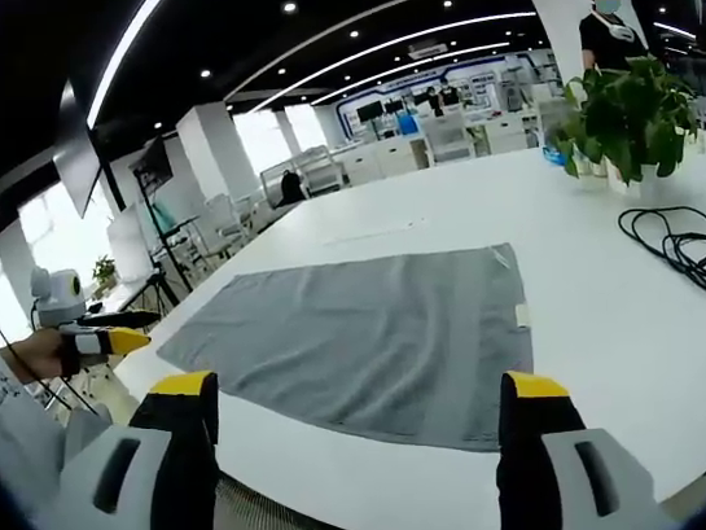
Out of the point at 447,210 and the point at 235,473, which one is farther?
the point at 447,210

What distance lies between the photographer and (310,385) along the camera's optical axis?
0.315 metres

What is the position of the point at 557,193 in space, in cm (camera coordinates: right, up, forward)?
(48.1, 16.2, 49.8)

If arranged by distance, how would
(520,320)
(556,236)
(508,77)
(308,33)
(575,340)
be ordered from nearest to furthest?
(575,340) → (520,320) → (556,236) → (308,33) → (508,77)

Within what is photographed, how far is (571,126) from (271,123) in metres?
6.264

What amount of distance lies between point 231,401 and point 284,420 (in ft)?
0.340

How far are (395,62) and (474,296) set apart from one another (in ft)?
22.703

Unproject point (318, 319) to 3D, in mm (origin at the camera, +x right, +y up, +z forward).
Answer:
(-56, -88, 437)

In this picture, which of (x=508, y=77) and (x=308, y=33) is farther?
(x=508, y=77)

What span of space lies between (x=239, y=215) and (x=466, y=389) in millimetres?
3785

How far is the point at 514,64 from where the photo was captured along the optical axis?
434.7 centimetres

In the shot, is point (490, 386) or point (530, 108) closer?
point (490, 386)

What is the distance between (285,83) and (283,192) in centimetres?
367.4

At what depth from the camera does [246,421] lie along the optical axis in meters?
0.287

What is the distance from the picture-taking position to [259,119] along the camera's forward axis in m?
5.225

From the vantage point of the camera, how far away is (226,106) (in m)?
4.156

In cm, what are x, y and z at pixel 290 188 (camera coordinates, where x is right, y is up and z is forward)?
(-69.8, 85.6, 295.1)

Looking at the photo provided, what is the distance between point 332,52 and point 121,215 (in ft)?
16.900

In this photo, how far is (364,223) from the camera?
75.9 centimetres

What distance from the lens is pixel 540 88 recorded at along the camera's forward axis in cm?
211.9

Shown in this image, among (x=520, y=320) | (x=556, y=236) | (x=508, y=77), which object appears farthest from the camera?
(x=508, y=77)

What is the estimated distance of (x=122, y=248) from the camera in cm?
77.4

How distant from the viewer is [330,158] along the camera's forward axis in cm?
298.2
